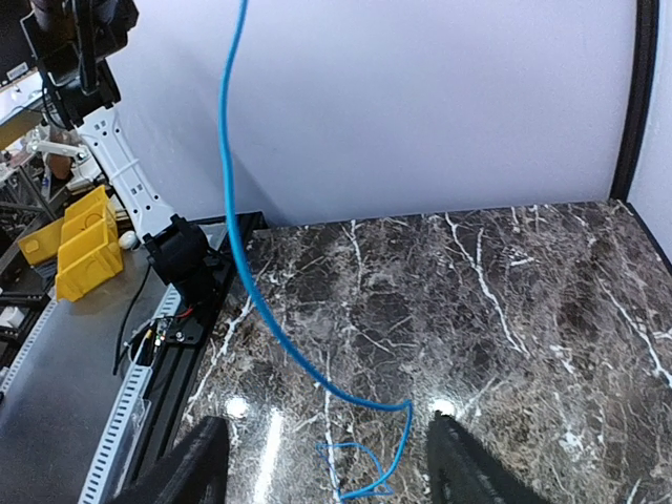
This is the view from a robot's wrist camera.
> Which object has the greater depth, the surface at <347, 411> or the surface at <562, 225>?
surface at <562, 225>
> Estimate, in the real 3D scene, the distance from the surface at <562, 225> to the surface at <375, 234>. Measure in cm.
31.6
> Would you say the surface at <453, 169> sits under 20 centimetres away from the camera?
No
> in the picture how much farther away the surface at <56, 404> is than the surface at <544, 370>
Measure in cm.
10.0
> How far from the camera would you say the surface at <375, 234> is (cm)?
58.5
> From the camera, how far is the surface at <407, 258> (cm)?
52.8
